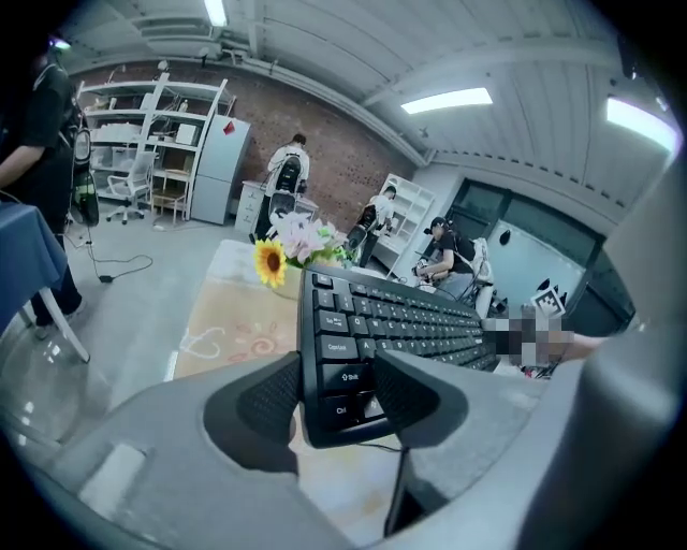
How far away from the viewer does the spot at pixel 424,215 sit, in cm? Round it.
288
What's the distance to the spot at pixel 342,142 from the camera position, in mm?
2567
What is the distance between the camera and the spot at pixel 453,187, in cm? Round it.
259
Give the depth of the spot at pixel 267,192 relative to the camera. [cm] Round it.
204
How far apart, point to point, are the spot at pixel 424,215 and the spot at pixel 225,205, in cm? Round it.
344
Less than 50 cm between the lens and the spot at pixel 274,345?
yes
